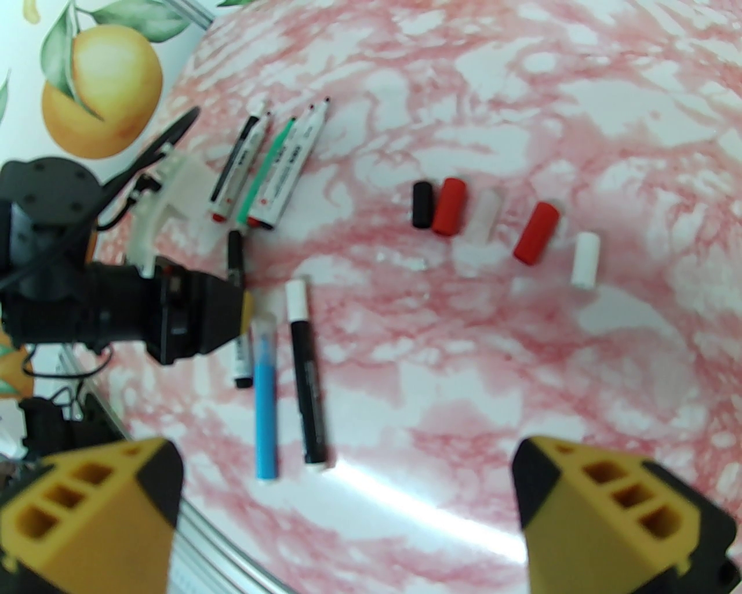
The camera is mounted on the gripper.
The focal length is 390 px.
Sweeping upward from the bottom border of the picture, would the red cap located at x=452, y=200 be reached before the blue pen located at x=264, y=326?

No

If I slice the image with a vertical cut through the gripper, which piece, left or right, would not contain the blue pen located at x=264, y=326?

Right

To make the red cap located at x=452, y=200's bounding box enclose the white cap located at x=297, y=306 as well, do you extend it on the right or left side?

Left

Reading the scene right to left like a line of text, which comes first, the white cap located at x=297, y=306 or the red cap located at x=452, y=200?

The red cap

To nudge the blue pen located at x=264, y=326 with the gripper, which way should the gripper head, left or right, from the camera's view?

Left

